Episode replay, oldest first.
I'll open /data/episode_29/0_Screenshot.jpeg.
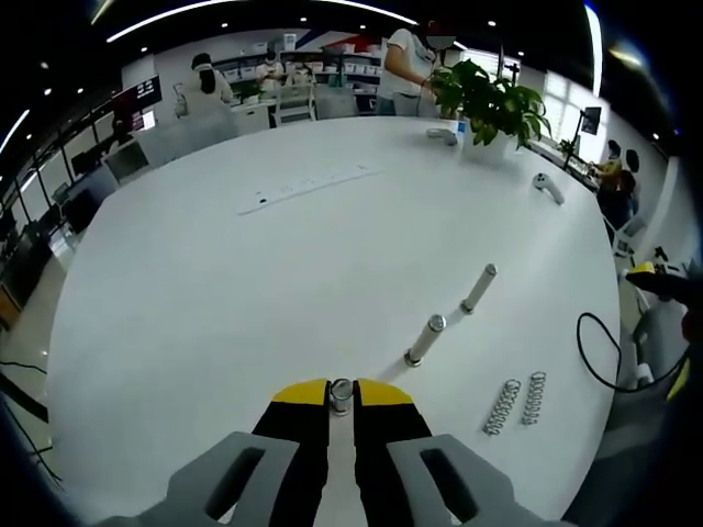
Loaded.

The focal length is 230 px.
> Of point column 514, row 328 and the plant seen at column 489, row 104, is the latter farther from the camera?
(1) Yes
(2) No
1
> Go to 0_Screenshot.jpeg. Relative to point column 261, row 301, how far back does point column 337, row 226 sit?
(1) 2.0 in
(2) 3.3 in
2
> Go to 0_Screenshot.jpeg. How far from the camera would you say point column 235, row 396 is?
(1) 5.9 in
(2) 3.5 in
1
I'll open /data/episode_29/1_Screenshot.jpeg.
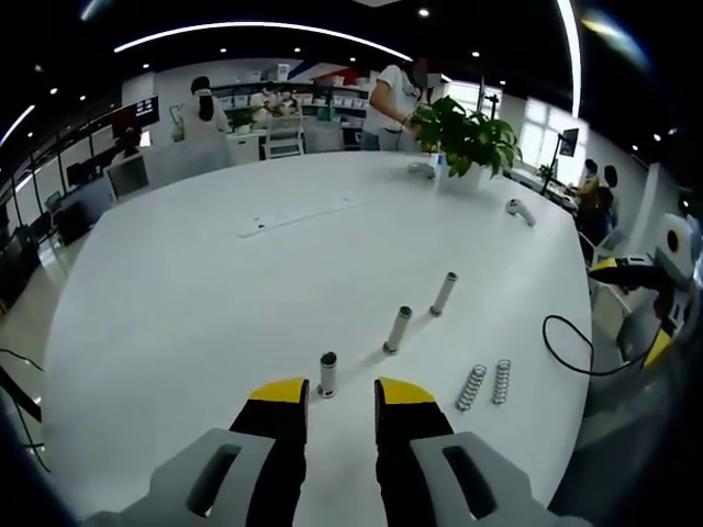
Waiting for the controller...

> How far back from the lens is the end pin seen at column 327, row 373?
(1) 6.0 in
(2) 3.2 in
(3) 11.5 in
1
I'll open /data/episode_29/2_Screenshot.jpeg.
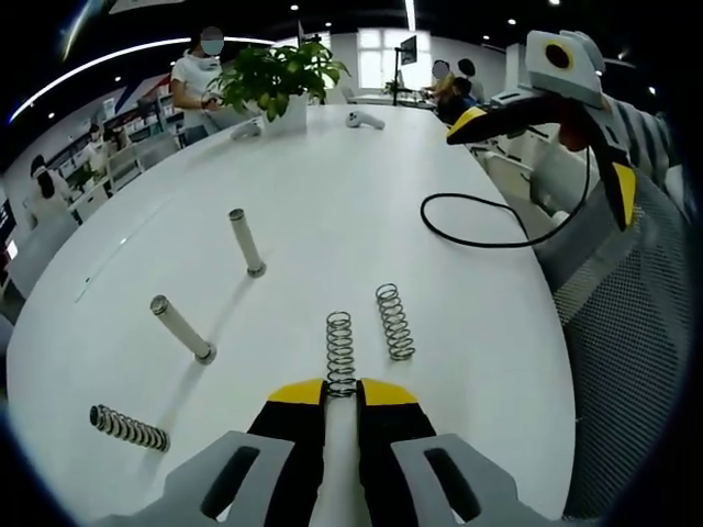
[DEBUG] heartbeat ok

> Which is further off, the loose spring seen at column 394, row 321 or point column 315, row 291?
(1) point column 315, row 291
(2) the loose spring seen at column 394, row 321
1
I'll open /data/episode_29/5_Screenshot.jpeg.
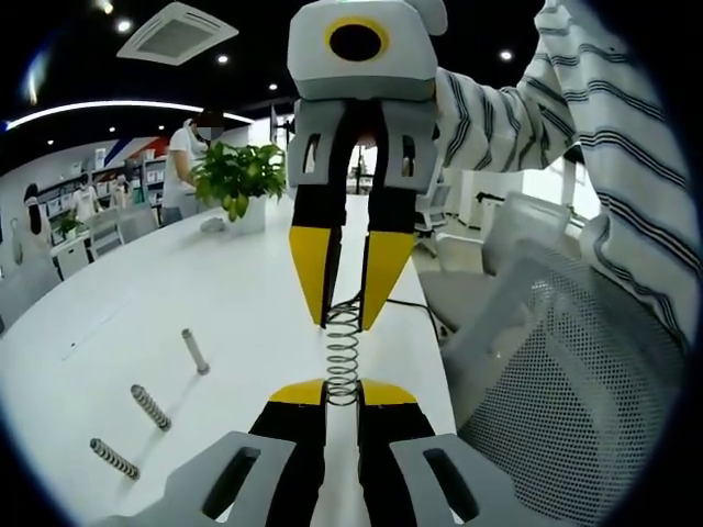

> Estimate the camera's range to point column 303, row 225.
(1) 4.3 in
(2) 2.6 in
1
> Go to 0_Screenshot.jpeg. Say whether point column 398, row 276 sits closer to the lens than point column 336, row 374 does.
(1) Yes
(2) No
2
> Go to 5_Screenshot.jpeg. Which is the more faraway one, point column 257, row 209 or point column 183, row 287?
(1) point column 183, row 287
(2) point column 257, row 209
2
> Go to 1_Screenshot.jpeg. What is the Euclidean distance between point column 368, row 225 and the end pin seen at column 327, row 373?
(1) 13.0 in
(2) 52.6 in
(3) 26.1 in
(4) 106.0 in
1
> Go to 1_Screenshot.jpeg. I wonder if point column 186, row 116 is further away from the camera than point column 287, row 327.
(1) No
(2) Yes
2
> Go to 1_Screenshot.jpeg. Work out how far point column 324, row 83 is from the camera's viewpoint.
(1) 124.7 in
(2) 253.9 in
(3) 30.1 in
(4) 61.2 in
1
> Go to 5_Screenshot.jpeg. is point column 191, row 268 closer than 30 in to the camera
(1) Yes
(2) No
1
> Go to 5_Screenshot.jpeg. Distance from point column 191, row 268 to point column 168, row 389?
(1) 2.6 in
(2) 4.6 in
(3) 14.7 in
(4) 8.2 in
3
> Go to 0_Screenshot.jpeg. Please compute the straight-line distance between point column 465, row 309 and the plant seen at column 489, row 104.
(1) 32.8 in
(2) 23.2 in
2
